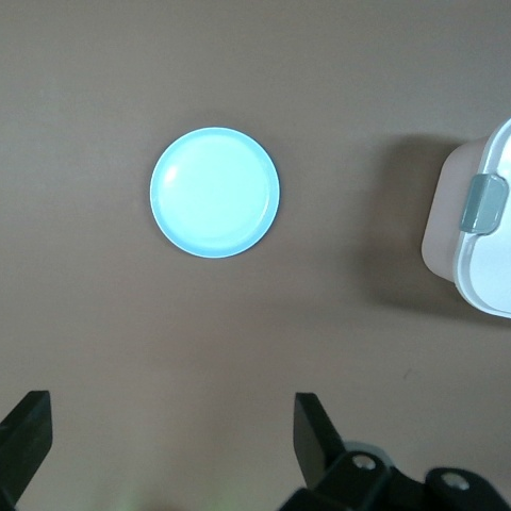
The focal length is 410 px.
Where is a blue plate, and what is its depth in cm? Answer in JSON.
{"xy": [214, 186], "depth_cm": 60.1}
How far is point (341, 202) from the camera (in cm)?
60.8
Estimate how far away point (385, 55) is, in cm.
57.5
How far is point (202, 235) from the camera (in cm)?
61.4
